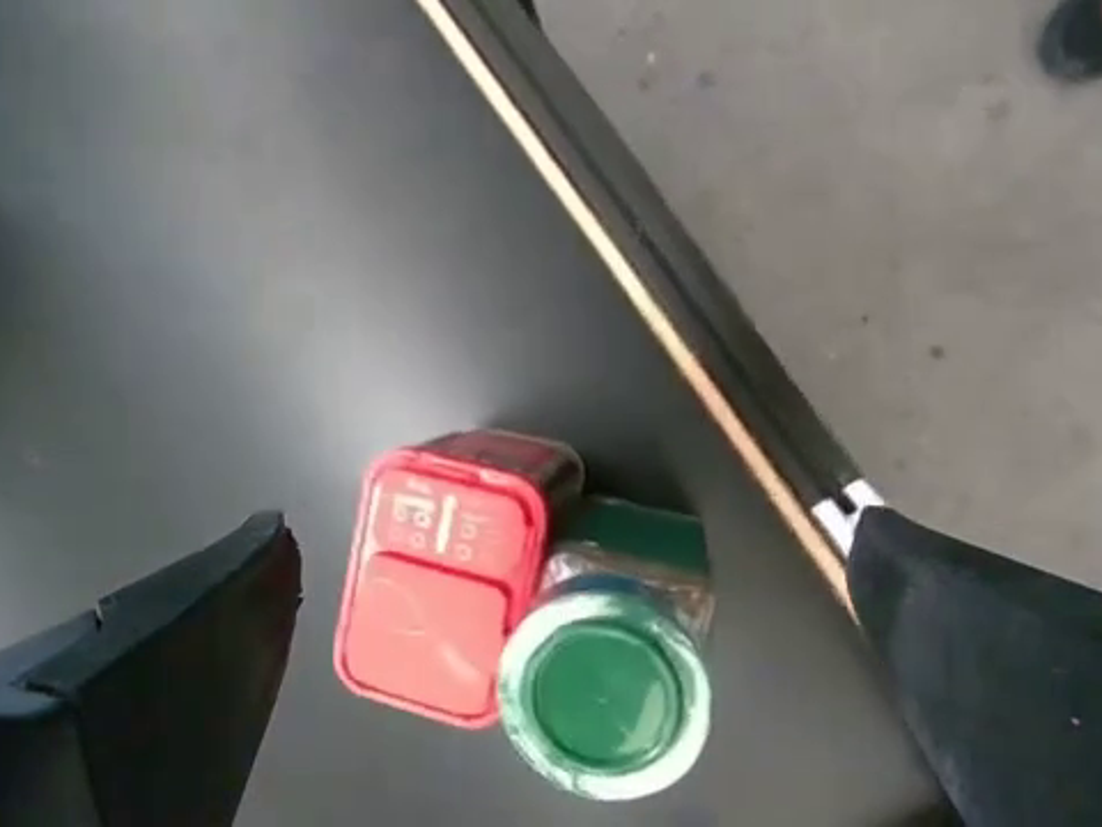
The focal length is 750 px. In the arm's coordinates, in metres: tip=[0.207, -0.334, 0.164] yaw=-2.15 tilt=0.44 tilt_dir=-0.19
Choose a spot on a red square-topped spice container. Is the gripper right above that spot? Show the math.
Red square-topped spice container: pixel (441, 603)
Where the gripper would land: (609, 505)
Offset right in the image: about -0.039 m
Offset up in the image: about -0.022 m
Image right, in the arm's axes = (cos(yaw), sin(yaw)) = (cos(-2.15), sin(-2.15)) = (-0.547, -0.837)
Image up, in the arm's axes = (-sin(yaw), cos(yaw)) = (0.837, -0.547)
Move = offset right * image right + offset up * image up = -0.039 * (-0.547, -0.837) + (-0.022) * (0.837, -0.547) = (0.003, 0.045) m
Target = tip + move = (0.207, -0.334) + (0.003, 0.045) = (0.210, -0.289) m
Length of the move = sqrt(0.003^2 + 0.045^2) = 0.045 m
Lined up (within 0.02 m)? 0.045 >= 0.02, so no
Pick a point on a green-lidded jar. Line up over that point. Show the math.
Green-lidded jar: pixel (607, 688)
Where the gripper would land: (609, 505)
Offset right in the image: about 0.002 m
Offset up in the image: about -0.033 m
Image right, in the arm's axes = (cos(yaw), sin(yaw)) = (cos(-2.15), sin(-2.15)) = (-0.547, -0.837)
Image up, in the arm's axes = (-sin(yaw), cos(yaw)) = (0.837, -0.547)
Move = offset right * image right + offset up * image up = 0.002 * (-0.547, -0.837) + (-0.033) * (0.837, -0.547) = (-0.029, 0.016) m
Target = tip + move = (0.207, -0.334) + (-0.029, 0.016) = (0.178, -0.318) m
Length of the move = sqrt((-0.029)^2 + 0.016^2) = 0.033 m
Lined up before moving (within 0.02 m)? 0.033 >= 0.02, so no
